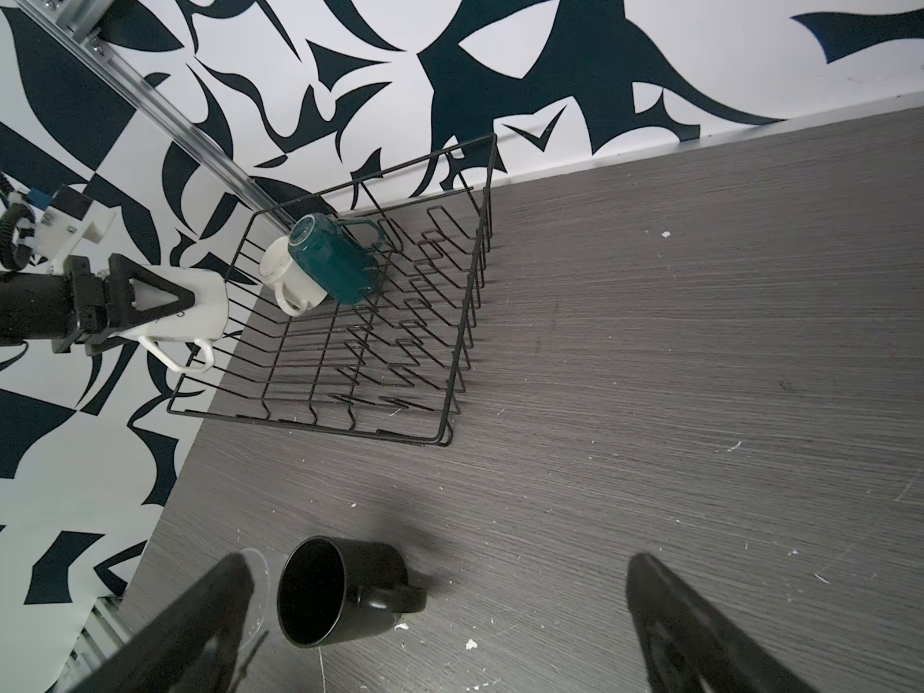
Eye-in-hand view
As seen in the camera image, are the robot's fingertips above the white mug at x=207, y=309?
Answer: No.
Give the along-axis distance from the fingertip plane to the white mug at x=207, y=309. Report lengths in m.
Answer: 0.343 meters.
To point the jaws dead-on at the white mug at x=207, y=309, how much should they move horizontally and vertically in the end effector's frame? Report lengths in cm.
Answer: Go 27.2 centimeters to the left and 6.8 centimeters down.
